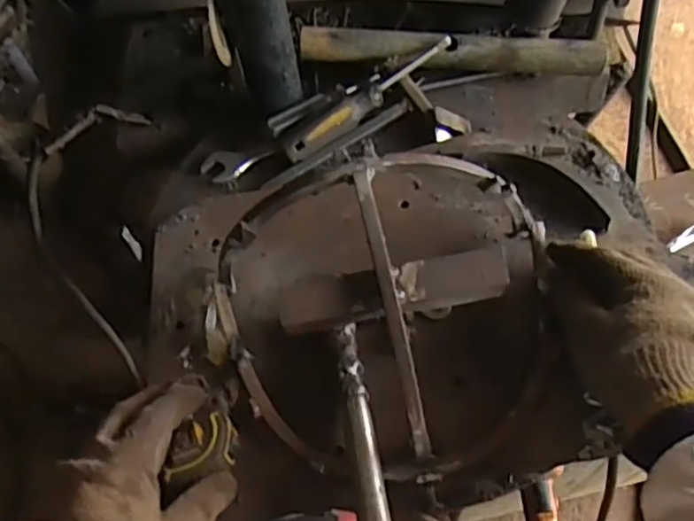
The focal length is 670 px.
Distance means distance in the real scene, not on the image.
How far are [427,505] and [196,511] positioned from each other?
15.3 cm

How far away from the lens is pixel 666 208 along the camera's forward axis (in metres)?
0.878

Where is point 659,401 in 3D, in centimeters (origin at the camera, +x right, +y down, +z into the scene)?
(17.8, 8.0, 38.3)

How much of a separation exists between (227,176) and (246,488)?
286 millimetres

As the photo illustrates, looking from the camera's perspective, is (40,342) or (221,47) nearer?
(221,47)

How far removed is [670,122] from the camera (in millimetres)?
1511

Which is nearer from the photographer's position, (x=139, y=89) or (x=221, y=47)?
(x=221, y=47)

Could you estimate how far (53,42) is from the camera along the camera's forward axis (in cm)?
173.9

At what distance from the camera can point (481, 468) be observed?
17.76 inches

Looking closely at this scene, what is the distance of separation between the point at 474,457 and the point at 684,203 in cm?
59.6

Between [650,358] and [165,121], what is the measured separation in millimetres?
511

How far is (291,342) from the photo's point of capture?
511 mm

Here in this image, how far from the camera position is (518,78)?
66.4 cm

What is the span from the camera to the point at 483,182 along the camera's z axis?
0.469m

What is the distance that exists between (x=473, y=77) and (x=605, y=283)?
0.949 ft

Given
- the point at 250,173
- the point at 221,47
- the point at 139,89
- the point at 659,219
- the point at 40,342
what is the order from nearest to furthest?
the point at 221,47
the point at 250,173
the point at 139,89
the point at 659,219
the point at 40,342

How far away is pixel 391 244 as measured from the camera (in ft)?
1.811

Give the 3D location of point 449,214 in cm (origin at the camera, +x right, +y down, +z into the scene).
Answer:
(8.5, -3.8, 55.8)

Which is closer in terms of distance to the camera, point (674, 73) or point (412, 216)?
point (412, 216)

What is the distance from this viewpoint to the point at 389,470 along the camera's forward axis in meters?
0.447

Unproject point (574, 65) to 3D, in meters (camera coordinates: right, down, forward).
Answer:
(0.210, -0.180, 0.621)

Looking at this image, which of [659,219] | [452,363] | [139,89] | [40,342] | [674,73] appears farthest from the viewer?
[674,73]

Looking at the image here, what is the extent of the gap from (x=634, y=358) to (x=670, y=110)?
4.312 feet
